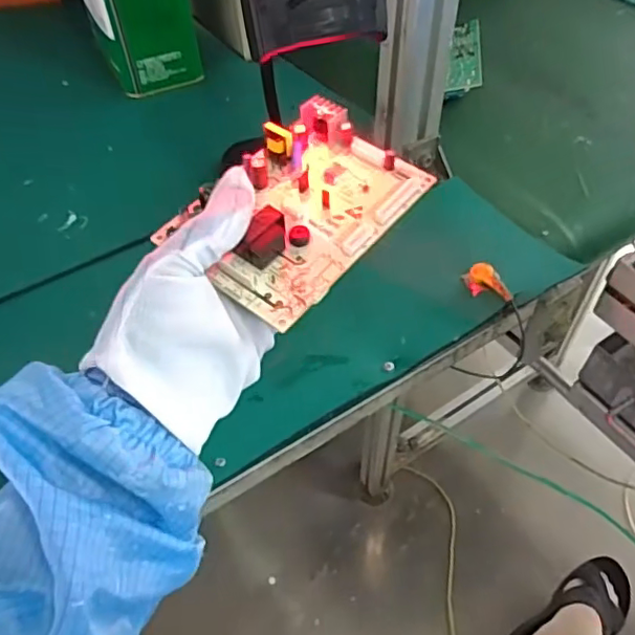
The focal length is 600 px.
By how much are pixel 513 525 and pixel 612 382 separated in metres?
0.694

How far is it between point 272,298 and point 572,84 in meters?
0.464

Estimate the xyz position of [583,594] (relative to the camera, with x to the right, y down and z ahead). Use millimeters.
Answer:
(365, 381, 826)

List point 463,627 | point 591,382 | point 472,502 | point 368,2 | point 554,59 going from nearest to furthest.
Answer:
point 368,2, point 591,382, point 554,59, point 463,627, point 472,502

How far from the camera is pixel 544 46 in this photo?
641 mm

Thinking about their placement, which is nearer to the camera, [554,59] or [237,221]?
[237,221]

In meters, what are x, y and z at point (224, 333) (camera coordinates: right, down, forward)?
(-0.046, 0.008, 0.299)

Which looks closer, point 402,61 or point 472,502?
point 402,61

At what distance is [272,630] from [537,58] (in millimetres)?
924

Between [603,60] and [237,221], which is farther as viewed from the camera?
[603,60]

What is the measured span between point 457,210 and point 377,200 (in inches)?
5.97

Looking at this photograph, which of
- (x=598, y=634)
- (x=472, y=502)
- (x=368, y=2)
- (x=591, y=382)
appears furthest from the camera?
(x=472, y=502)

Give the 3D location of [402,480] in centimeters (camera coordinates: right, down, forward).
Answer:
(15.9, 30.4, 111.9)

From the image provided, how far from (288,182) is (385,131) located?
0.192m

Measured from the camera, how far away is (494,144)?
0.558m

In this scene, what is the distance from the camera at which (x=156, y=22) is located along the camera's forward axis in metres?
0.600

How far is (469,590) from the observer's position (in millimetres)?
1015

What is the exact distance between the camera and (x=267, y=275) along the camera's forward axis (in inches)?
12.67

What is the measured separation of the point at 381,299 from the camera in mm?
442

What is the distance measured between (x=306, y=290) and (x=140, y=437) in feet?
0.362

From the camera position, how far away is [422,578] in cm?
102.7

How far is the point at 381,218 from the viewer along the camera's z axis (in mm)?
339

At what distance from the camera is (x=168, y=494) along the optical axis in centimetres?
26.1
